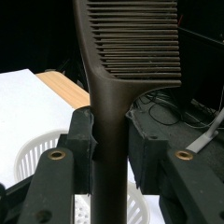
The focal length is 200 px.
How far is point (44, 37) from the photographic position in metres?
1.257

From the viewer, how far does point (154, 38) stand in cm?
9.8

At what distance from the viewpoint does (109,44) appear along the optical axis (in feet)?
0.313

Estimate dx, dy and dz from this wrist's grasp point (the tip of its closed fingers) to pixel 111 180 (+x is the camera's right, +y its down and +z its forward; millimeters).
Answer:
(2, 25, -19)

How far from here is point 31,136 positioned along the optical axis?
0.341 metres

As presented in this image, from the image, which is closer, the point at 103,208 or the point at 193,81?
the point at 103,208

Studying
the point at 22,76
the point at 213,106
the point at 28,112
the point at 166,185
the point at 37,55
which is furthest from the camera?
the point at 213,106

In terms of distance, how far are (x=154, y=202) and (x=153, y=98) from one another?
1.691 meters

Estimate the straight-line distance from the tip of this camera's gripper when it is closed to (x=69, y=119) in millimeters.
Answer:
305

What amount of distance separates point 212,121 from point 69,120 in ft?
4.966

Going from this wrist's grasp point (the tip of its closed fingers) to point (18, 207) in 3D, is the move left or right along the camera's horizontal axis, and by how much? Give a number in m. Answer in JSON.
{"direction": "left", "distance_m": 0.027}

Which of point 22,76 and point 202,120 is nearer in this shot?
point 22,76

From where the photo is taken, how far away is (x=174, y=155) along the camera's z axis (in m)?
0.070

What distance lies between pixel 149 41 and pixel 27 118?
337mm

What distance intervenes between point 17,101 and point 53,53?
1.079 metres

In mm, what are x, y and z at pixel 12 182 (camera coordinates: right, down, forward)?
(-136, 97, 265)

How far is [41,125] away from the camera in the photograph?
0.370 metres

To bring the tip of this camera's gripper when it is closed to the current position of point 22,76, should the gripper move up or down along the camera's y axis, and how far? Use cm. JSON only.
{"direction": "up", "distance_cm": 9.9}

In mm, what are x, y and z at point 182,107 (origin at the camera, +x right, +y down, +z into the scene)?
(538, -32, 1626)

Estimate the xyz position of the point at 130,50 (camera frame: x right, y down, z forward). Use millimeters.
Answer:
(8, -29, 97)

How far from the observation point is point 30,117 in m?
0.382

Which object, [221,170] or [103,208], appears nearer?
[103,208]

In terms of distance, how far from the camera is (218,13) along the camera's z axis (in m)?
1.314

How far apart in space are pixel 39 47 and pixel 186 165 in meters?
1.363

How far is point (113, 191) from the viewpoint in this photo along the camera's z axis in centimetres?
9.5

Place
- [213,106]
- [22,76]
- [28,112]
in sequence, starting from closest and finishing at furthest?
[28,112], [22,76], [213,106]

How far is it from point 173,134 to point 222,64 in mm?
638
